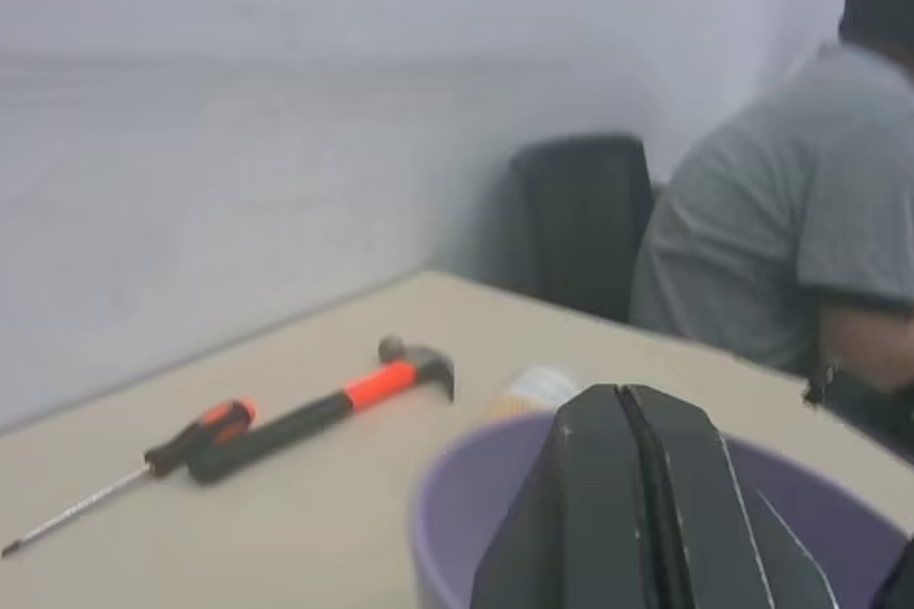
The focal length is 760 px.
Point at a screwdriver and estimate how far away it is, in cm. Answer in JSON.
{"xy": [231, 419], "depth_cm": 52.4}
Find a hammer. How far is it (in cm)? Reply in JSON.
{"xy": [409, 367], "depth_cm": 64.2}
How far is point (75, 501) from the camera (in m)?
0.462
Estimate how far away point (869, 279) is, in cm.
85.4
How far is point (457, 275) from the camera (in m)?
0.902
